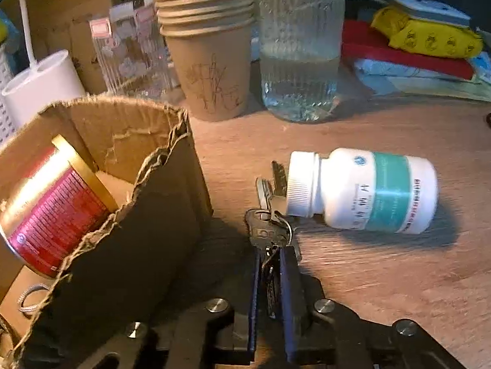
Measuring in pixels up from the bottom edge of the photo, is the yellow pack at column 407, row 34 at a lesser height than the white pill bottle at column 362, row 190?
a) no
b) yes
a

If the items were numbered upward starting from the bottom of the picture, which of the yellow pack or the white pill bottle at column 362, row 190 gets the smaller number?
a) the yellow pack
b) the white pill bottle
b

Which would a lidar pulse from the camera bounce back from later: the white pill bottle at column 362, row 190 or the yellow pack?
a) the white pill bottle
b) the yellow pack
b

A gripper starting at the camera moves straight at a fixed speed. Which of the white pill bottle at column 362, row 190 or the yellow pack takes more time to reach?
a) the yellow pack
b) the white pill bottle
a

